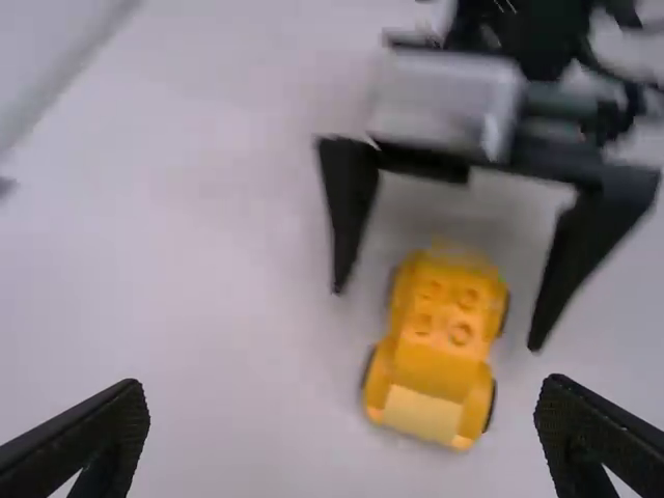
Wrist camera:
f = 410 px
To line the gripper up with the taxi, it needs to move four centimetres right.
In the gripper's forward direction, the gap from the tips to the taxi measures six centimetres.
